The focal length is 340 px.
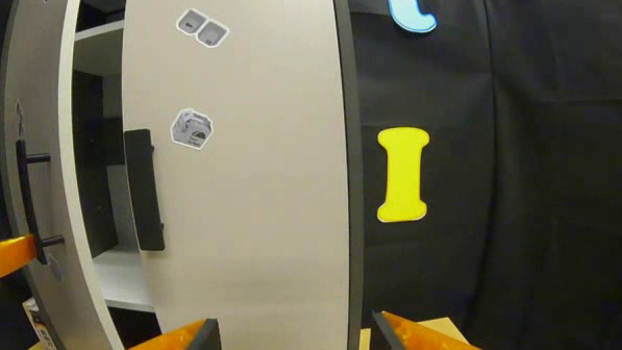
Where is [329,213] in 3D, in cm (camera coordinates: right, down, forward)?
(2.1, 4.8, 37.1)

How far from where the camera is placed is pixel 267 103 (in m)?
0.345

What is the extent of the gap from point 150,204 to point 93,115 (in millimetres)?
437

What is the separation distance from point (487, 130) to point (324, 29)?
0.898m

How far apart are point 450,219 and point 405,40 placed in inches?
26.80

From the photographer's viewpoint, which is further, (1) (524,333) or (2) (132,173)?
(1) (524,333)

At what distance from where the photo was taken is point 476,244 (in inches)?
42.09

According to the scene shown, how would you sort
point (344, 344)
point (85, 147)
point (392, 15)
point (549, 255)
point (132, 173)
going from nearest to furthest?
point (132, 173)
point (344, 344)
point (85, 147)
point (549, 255)
point (392, 15)

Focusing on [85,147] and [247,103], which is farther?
[85,147]

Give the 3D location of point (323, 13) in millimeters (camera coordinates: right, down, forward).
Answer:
(17, -209, 340)

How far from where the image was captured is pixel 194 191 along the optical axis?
1.142ft

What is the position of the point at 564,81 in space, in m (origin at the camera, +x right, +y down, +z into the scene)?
(0.721, -0.292, 0.710)

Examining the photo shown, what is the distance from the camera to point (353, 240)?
1.247ft

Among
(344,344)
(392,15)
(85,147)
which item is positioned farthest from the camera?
(392,15)

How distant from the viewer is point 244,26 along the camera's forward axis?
0.330 m

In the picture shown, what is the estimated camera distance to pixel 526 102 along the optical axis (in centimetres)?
86.8

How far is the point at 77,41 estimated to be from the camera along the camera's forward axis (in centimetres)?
36.5

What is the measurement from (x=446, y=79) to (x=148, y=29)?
937 millimetres

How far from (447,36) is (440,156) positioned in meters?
0.463

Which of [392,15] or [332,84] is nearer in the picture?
[332,84]

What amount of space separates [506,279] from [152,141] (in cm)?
111.9

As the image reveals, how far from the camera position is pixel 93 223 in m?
0.578

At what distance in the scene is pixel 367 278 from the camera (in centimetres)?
105.3
